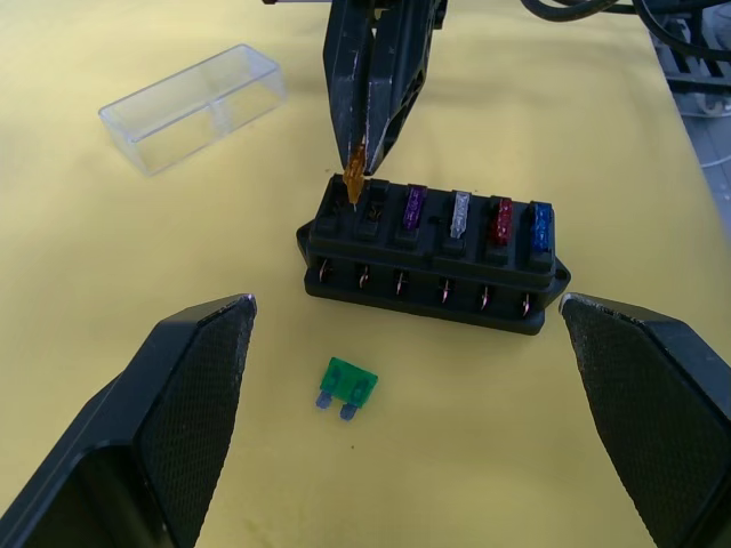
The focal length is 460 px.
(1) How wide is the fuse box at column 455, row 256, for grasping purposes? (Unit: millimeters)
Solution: about 51 millimeters
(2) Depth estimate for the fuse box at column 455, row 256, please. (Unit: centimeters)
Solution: about 17.0 centimeters
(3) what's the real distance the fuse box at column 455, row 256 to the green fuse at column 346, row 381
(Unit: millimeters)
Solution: about 61 millimeters
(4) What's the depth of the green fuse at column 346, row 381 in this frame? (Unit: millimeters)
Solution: about 166 millimeters
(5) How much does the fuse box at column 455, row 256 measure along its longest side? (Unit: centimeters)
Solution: about 11.8 centimeters
